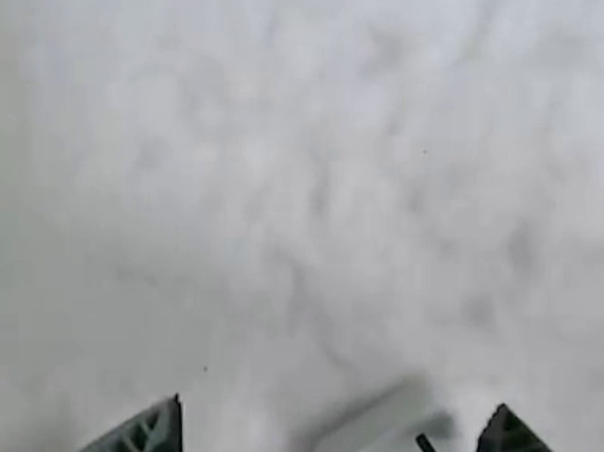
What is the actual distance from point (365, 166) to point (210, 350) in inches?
2.07

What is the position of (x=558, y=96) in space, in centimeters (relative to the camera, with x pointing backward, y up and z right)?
(-16.2, 2.7, 5.4)

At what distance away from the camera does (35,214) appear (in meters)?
0.16

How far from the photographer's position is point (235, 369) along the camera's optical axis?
0.15 metres

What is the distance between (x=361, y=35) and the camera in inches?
6.51

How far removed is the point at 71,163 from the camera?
6.41 inches

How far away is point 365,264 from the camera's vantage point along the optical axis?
0.519 ft

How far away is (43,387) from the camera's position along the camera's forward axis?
15.6 cm

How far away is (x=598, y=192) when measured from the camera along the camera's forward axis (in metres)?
0.16

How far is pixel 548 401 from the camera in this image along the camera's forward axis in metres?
0.15

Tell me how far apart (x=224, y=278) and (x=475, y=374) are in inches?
2.24

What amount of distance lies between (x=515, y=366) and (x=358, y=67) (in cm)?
7.2

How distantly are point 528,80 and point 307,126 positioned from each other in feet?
0.15

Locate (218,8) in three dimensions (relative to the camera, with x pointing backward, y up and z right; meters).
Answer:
(-0.167, 0.049, -0.019)

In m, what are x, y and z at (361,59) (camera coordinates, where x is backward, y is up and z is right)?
(-0.165, 0.036, 0.013)

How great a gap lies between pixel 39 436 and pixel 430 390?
0.285 feet

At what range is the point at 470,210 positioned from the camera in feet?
0.52

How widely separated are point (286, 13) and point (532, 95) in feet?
0.18
